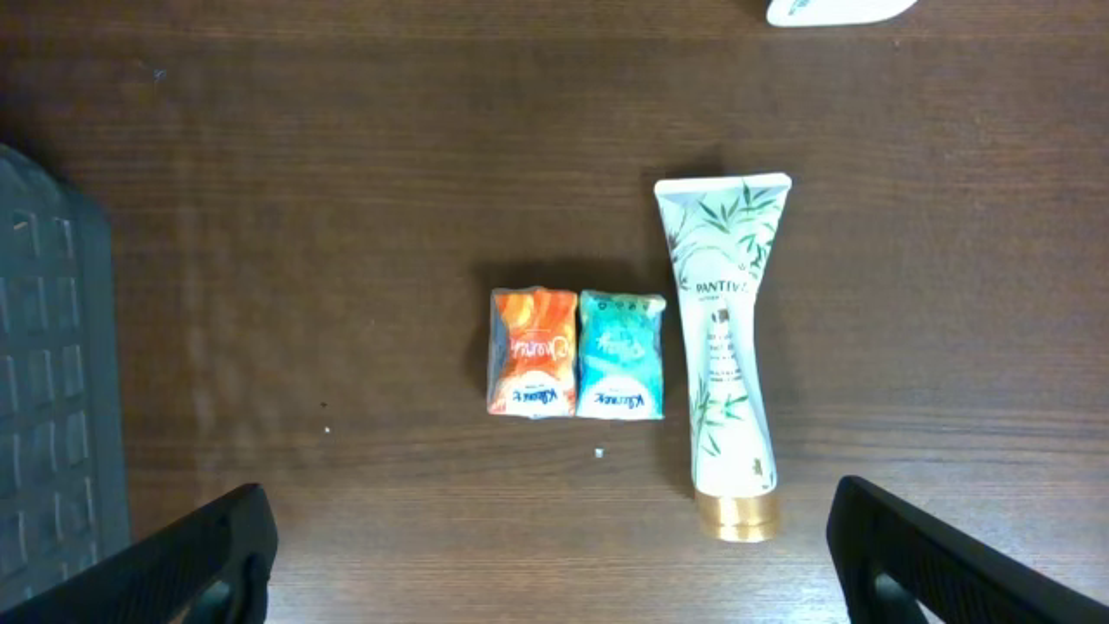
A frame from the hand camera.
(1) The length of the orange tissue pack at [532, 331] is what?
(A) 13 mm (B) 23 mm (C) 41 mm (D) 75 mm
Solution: (D)
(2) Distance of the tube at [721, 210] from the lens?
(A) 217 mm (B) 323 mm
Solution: (B)
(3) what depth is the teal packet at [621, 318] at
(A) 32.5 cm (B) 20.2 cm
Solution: (A)
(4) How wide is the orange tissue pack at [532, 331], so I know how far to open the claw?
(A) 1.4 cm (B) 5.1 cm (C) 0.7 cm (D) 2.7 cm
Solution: (B)
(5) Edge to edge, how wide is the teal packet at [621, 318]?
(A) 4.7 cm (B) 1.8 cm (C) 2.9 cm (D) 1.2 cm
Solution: (A)
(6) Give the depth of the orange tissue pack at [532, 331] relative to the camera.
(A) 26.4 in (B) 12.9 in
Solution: (B)
